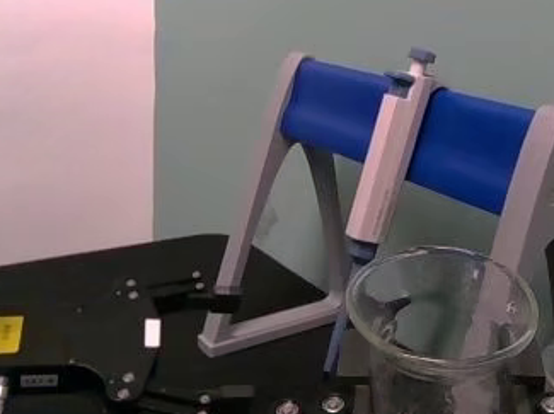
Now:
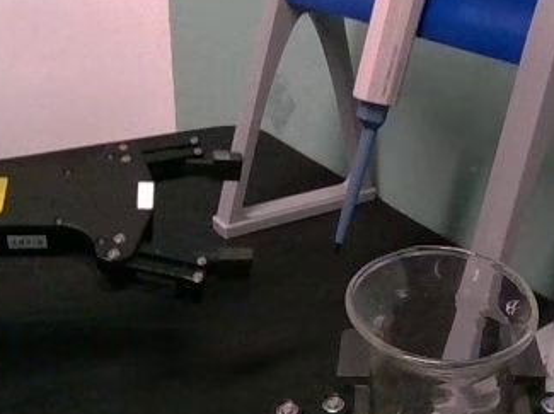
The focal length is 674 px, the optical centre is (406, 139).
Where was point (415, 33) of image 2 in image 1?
[404, 178]
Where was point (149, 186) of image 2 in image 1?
[155, 323]
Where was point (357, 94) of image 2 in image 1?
[350, 232]
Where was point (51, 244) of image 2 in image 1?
[61, 382]
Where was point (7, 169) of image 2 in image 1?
[21, 306]
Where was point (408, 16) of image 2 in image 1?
[398, 163]
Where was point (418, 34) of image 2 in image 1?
[406, 179]
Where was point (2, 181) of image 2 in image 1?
[18, 320]
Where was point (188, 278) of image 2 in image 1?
out of view
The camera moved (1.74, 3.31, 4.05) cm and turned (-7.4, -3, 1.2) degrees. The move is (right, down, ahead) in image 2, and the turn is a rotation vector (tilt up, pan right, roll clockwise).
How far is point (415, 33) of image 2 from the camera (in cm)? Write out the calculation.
Match in image 1: (404, 178)
Lens distortion: small
Corrected for the turn = (404, 178) rotated by (7.4, 3, -1.2) degrees = (439, 90)
Disparity in y = 90 - 33 = 57 px
Pixels from centre = 90 - 139 = -49 px
Depth = (focal length * move down - pixels from centre * move ahead) / disparity = (674 * 3.31 - (-49) * 4.05) / 57 = (2230.94 - (-198.45)) / 57 = 2429.39 / 57 = 42.6 cm
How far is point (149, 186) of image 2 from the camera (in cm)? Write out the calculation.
Match in image 1: (155, 323)
Lens distortion: small
Corrected for the turn = (155, 323) rotated by (7.4, 3, -1.2) degrees = (203, 234)
Disparity in x = 203 - 149 = 54 px
Pixels from centre = 203 - 406 = -203 px
Depth = (focal length * move right - pixels from centre * move ahead) / disparity = (674 * 1.74 - (-203) * 4.05) / 54 = (1172.76 - (-822.15)) / 54 = 1994.91 / 54 = 36.9 cm
